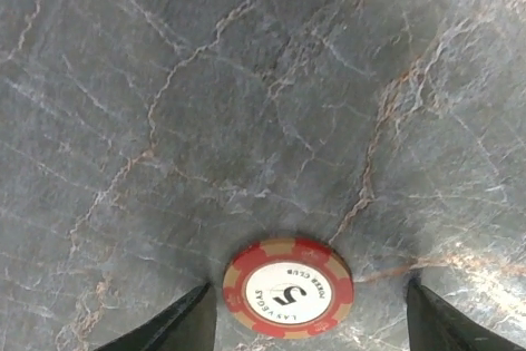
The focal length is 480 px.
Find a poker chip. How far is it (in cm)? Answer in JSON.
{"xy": [288, 281], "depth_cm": 14.3}
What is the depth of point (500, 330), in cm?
16.0
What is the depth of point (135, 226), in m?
0.135
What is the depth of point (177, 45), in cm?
10.5
